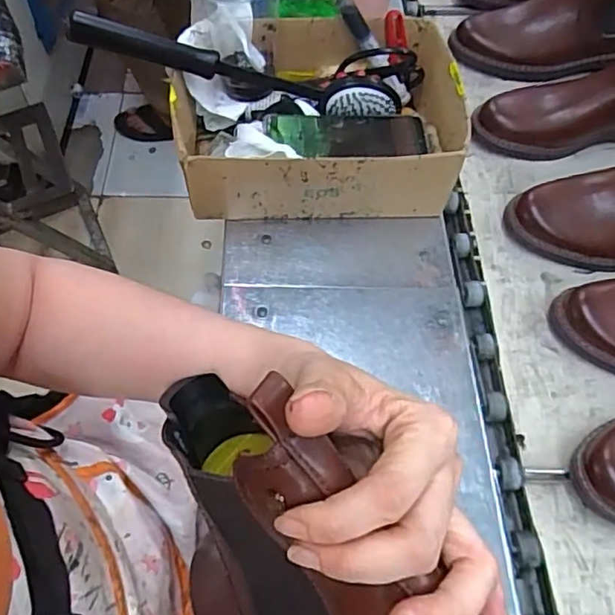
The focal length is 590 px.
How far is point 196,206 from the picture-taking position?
58.2cm

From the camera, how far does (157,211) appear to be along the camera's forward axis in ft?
4.84

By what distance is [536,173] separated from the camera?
71.5cm

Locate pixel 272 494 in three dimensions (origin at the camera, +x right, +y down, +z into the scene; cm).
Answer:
(-1.5, 6.9, 24.0)

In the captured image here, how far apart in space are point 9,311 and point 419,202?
411 millimetres

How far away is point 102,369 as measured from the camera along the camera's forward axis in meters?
0.34

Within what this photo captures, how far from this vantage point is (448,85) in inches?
23.23

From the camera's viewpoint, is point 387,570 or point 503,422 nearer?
point 387,570

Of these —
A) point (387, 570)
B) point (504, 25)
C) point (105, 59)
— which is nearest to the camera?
point (387, 570)

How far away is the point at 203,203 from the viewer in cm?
57.7

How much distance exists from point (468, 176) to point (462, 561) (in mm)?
521

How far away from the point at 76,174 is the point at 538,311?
124.1 centimetres

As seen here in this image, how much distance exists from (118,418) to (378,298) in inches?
10.48

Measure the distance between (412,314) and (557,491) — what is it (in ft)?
0.61

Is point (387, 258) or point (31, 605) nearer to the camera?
point (31, 605)

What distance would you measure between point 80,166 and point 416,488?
4.890 feet

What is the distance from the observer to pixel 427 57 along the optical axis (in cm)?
61.8

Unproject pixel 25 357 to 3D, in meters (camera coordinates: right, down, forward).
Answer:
(-0.172, 0.028, 0.346)

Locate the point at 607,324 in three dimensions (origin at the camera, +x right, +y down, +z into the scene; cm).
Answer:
(27.2, 0.8, 59.2)

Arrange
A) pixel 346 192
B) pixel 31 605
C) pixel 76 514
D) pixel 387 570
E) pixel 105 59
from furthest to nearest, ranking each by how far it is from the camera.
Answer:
pixel 105 59, pixel 346 192, pixel 76 514, pixel 31 605, pixel 387 570

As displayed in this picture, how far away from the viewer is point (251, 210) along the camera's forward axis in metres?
0.59

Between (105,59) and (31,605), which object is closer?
(31,605)

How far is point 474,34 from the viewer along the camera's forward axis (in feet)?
2.45
